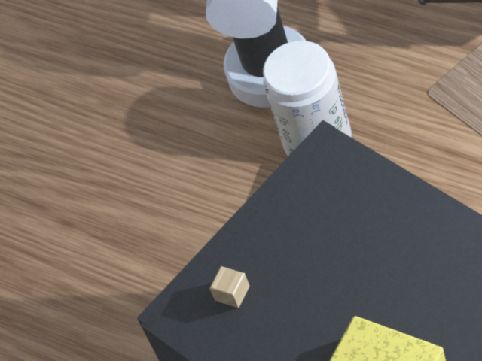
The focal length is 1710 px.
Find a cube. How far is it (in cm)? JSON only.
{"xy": [230, 286], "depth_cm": 157.5}
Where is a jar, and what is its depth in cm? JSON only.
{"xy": [303, 92], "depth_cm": 192.9}
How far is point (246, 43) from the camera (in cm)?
204.5
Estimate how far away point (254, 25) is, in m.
1.993
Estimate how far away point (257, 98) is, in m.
2.096
